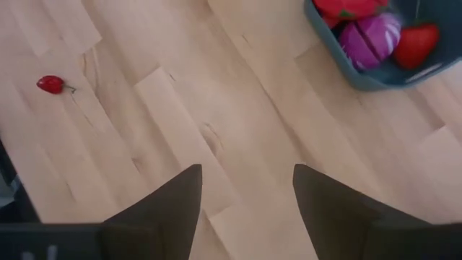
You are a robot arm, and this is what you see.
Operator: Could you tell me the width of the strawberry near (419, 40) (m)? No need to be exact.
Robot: 0.03
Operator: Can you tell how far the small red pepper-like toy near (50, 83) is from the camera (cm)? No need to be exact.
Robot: 29
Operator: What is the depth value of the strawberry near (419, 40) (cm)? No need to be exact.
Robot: 22
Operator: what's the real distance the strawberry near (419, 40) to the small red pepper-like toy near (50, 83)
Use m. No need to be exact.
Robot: 0.42
